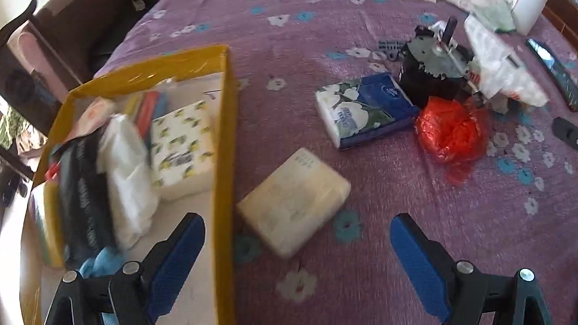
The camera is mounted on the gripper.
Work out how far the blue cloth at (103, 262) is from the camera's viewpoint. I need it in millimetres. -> Roughly 112 mm.
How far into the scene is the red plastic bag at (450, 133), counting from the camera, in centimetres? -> It's roughly 15.9 cm from the lens.
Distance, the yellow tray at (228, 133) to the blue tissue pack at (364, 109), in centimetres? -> They're about 10.3 cm apart.
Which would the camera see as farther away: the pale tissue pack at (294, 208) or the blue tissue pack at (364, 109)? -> I'd go with the blue tissue pack.
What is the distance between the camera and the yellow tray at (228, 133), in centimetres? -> 17.8 cm.
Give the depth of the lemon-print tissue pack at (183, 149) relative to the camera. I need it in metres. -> The camera is 0.170 m from the lemon-print tissue pack at (183, 149).
